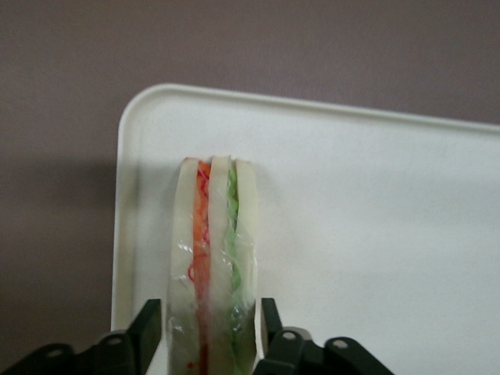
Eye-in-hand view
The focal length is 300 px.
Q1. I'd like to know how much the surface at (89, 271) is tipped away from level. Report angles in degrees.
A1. 0

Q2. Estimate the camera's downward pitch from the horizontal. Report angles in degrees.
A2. 82

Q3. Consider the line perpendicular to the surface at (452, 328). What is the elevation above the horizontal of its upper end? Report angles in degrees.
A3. 89

